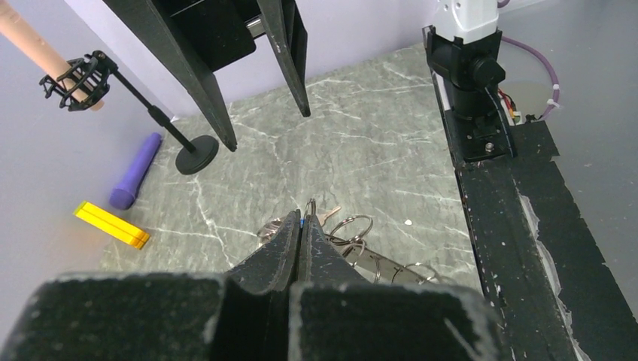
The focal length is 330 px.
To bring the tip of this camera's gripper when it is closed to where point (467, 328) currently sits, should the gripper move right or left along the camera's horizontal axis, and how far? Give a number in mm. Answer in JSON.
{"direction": "right", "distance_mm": 20}

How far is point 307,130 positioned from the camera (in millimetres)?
653

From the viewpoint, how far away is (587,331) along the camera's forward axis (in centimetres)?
30.4

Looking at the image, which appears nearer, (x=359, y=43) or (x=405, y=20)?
(x=405, y=20)

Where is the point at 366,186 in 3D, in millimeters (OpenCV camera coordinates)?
(76, 7, 512)

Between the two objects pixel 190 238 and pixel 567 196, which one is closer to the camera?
pixel 567 196

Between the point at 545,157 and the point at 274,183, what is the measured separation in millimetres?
418

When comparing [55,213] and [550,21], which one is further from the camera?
[55,213]

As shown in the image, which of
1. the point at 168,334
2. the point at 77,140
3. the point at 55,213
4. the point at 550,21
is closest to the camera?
the point at 168,334

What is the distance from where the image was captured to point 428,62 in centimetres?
45.2

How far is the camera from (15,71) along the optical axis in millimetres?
596

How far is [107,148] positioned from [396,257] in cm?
68.6

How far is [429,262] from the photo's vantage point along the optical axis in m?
0.405

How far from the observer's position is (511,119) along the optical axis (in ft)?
1.568

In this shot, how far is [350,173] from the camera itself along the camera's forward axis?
1.777 ft

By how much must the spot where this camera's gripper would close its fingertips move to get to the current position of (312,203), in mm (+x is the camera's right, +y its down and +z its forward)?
(-3, 16, 376)

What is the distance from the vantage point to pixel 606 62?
1.547 feet

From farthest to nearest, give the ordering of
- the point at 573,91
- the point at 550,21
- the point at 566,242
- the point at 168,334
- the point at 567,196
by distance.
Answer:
the point at 550,21 → the point at 573,91 → the point at 567,196 → the point at 566,242 → the point at 168,334

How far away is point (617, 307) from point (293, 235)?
1.196ft

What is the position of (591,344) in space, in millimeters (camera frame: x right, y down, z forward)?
(253, 150, 297)

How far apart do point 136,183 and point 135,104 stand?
220 millimetres

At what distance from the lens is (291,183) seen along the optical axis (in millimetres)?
582

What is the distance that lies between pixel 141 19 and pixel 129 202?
663mm

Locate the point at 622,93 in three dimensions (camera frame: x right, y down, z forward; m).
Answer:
(0.410, -0.120, 0.433)

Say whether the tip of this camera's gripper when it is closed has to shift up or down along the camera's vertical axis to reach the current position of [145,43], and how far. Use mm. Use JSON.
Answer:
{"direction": "up", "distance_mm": 95}

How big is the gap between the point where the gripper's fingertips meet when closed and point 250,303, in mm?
108

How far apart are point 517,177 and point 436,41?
0.206 m
